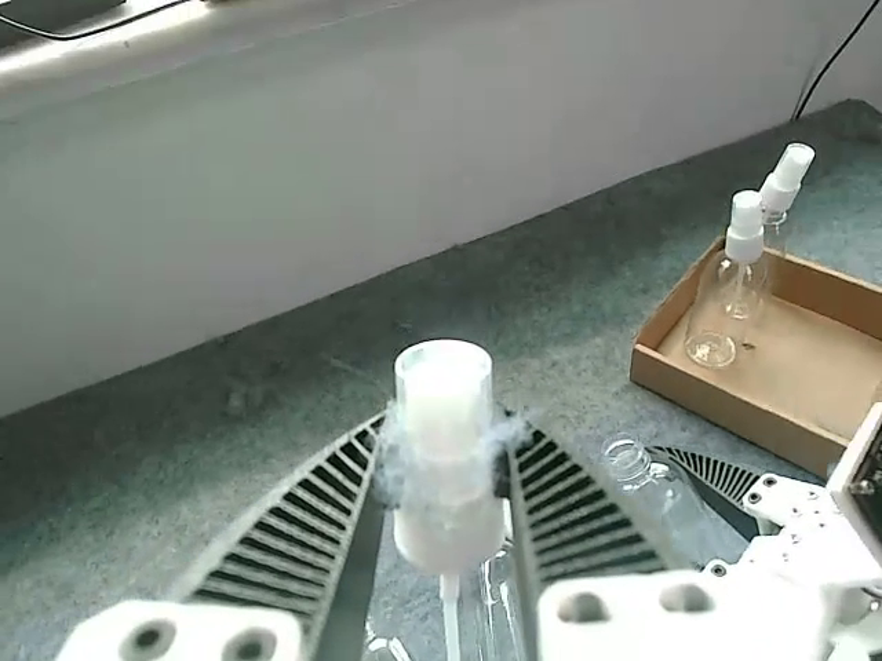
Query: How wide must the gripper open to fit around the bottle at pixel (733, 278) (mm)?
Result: 47 mm
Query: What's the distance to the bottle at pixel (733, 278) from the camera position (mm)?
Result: 434 mm
